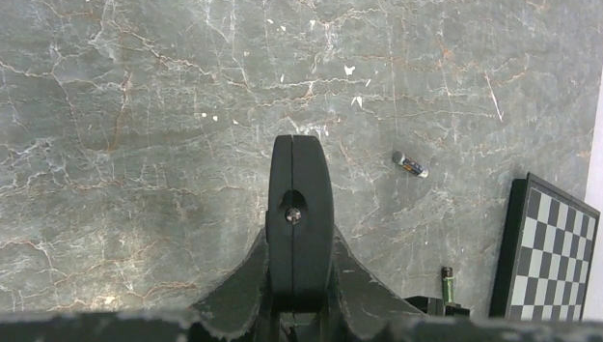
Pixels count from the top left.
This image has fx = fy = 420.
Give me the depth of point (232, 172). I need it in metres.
0.256

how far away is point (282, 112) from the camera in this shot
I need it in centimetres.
27.6

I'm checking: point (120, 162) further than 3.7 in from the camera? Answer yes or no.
yes

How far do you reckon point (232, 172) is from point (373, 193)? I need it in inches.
5.3

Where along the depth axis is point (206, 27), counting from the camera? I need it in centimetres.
23.9

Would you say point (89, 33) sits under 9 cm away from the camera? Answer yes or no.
no

